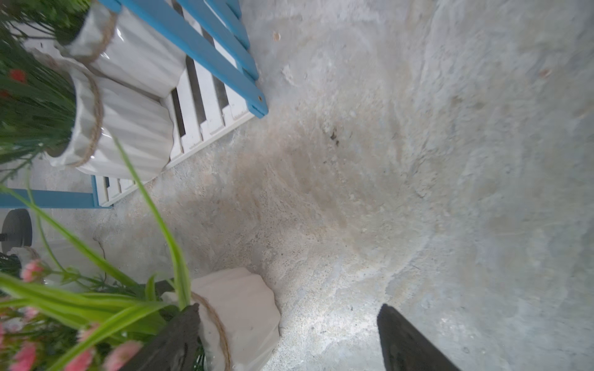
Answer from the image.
**From the camera, how far is the surface at <270, 254> in millimeters?**
201 millimetres

**From the camera, how far is the surface at <350, 272> in millimeters?**
170 millimetres

**From the camera, how far is the surface at <258, 223> in millimeters?**
208 millimetres

**From the camera, how far is the surface at <285, 110> in millimeters?**
201 millimetres

**From the camera, how far is the surface at <354, 232> in millimeters?**
170 millimetres

